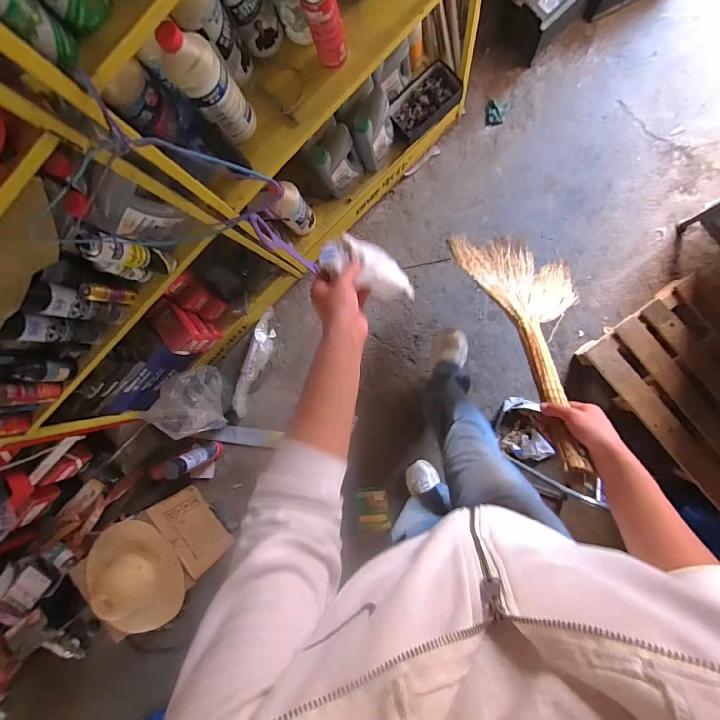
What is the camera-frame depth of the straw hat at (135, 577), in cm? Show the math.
Opposite edges: (135, 519), (135, 634)
Physical size across the line of sight: about 37.8 cm
Size in pixels = 634 - 519 = 115 px
Focal length: about 380 px
Distance from the camera = focal length * physical size / size in pixels = 380 * 37.8 / 115 = 124.9 cm
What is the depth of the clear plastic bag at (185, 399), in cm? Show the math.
Opposite edges: (142, 417), (225, 417)
Physical size across the line of sight: about 30.2 cm
Size in pixels = 225 - 142 = 83 px
Distance from the camera = focal length * physical size / size in pixels = 380 * 30.2 / 83 = 138.3 cm
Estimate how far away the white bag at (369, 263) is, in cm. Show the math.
Opposite edges: (321, 247), (414, 293)
Physical size across the line of sight: about 14.2 cm
Size in pixels = sqrt((414 - 321)^2 + (293 - 247)^2) = 104 px
Distance from the camera = focal length * physical size / size in pixels = 380 * 14.2 / 104 = 51.9 cm
